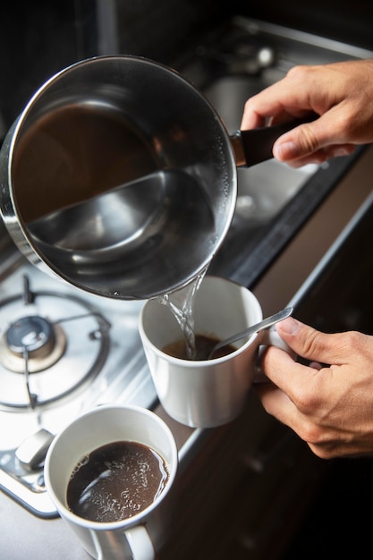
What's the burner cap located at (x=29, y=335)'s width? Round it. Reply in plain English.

Around 4 cm, I'd say.

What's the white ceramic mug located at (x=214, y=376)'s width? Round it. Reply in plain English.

Around 9 cm, I'd say.

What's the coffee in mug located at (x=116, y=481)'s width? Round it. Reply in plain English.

Around 7 cm, I'd say.

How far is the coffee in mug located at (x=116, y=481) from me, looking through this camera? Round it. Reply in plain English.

Around 67 cm.

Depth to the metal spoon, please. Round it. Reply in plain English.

Close to 68 cm.

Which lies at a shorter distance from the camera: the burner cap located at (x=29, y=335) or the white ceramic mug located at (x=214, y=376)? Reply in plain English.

The white ceramic mug is nearer the lens.

